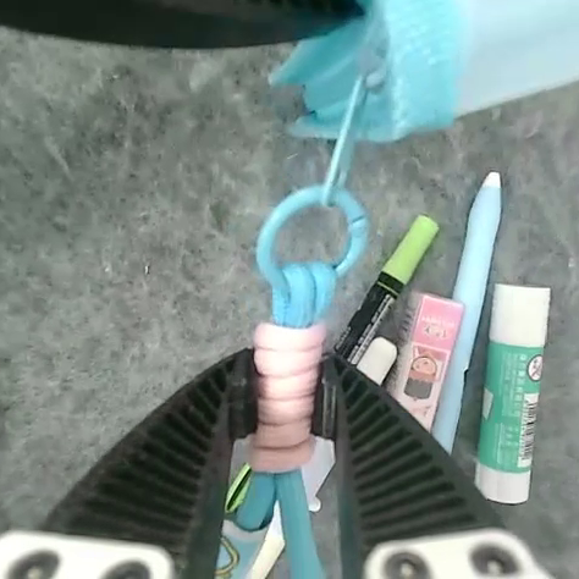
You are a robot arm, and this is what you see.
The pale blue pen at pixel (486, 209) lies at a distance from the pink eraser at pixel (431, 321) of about 48 mm.
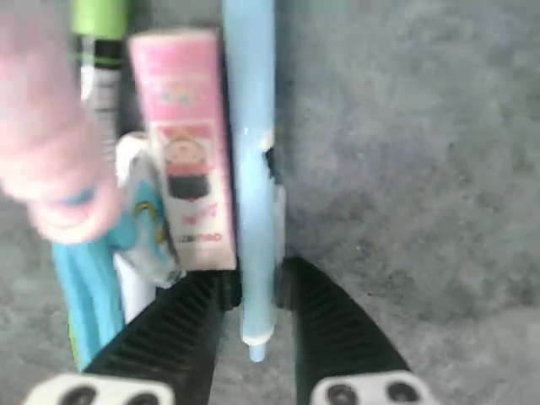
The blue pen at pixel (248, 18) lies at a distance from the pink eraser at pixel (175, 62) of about 18 mm.
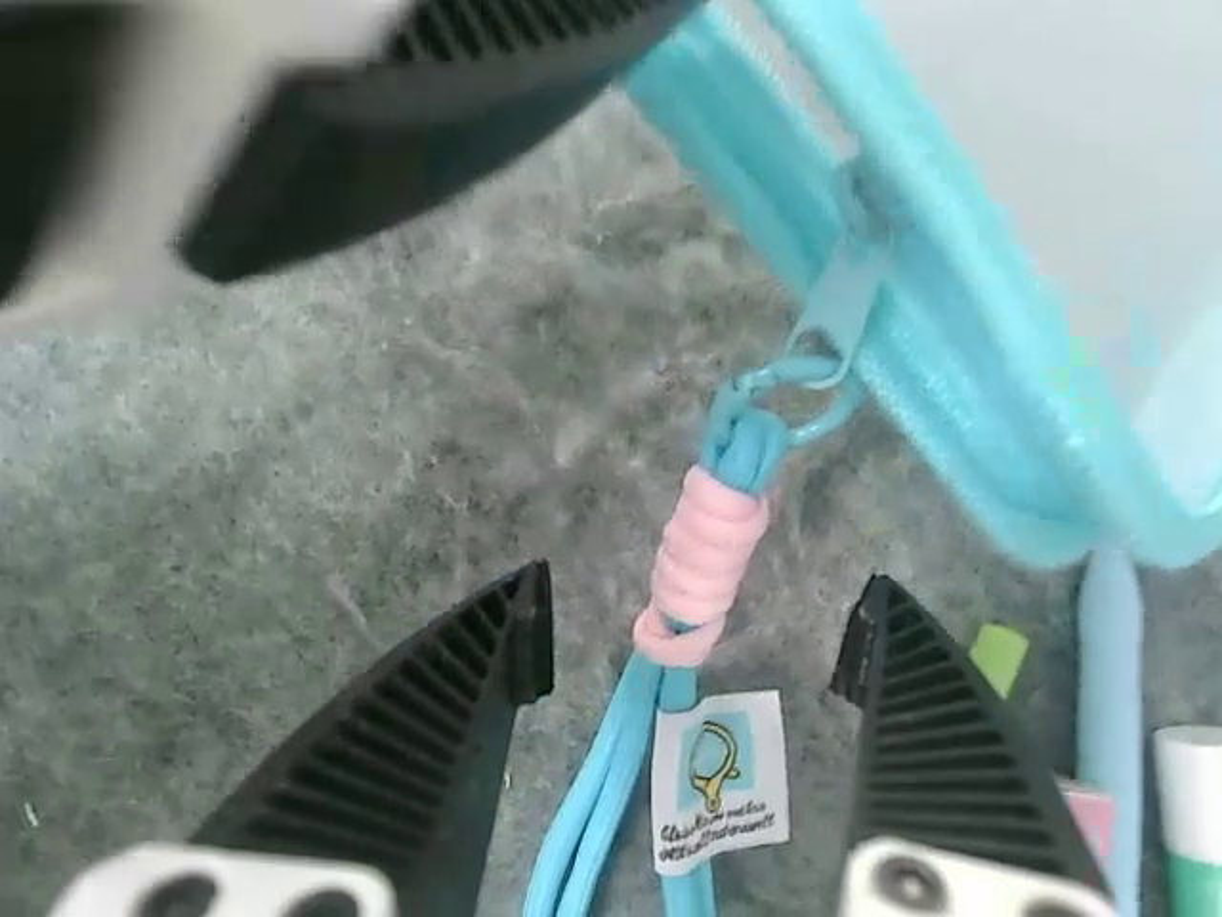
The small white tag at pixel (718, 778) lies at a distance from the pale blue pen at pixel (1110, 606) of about 85 mm.
